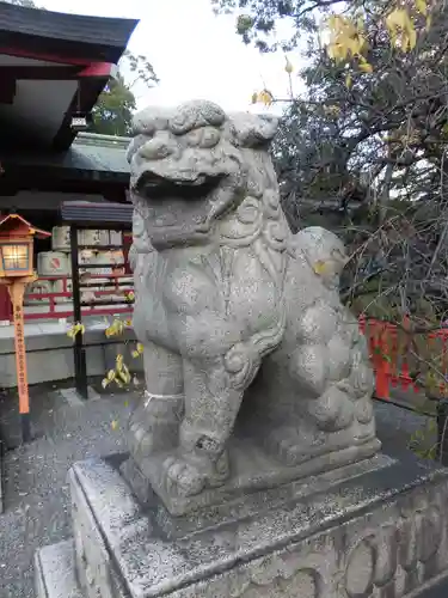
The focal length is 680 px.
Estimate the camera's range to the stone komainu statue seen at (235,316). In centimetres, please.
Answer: I'd say 171.2 centimetres.
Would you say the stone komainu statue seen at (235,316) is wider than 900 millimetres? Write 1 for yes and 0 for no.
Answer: 0
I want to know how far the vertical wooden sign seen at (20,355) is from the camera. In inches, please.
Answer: Maybe 169.6 inches.
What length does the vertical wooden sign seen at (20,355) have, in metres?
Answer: Estimated 1.047 metres.
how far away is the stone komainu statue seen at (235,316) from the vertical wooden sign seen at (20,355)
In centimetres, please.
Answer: roughly 292.8 centimetres
